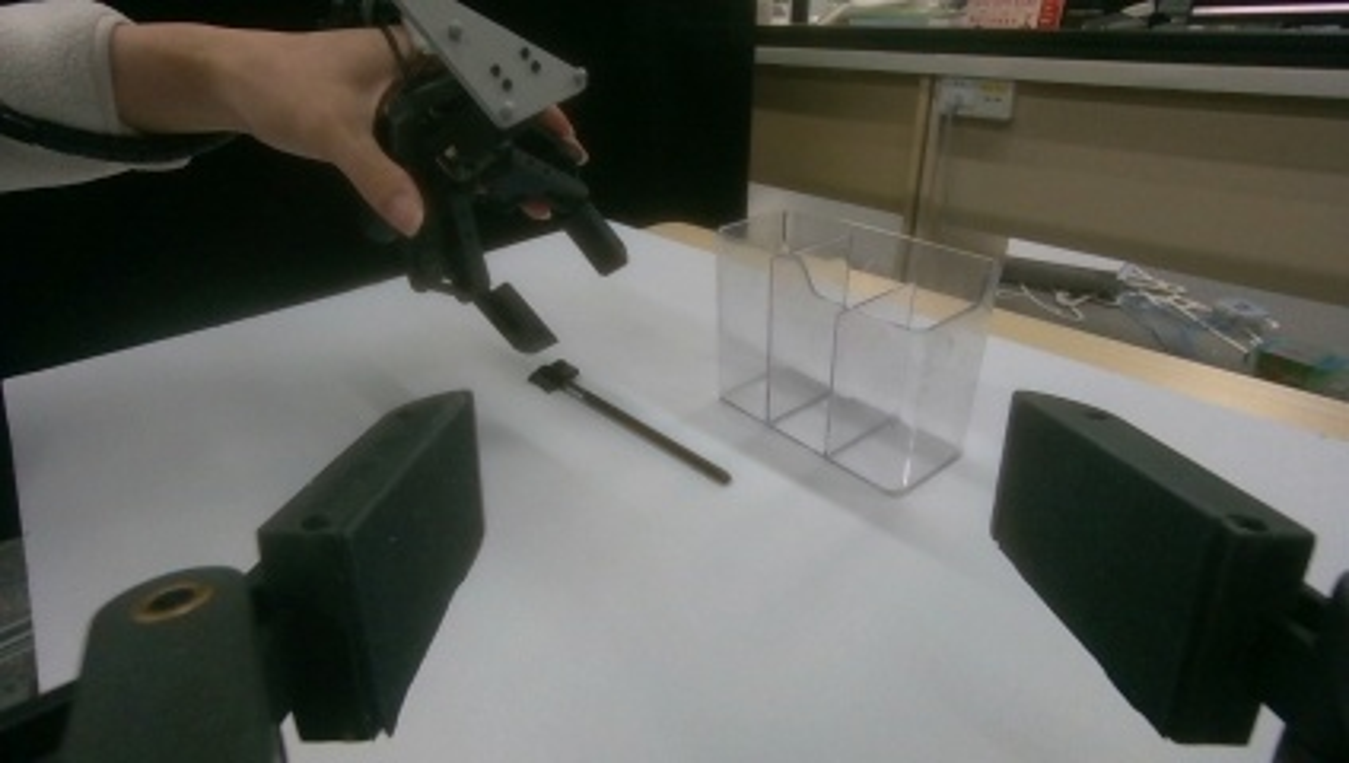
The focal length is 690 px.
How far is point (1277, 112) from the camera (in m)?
1.202
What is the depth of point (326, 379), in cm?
44.1
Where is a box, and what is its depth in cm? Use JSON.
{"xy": [886, 386], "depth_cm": 30.2}
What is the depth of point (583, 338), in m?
0.483
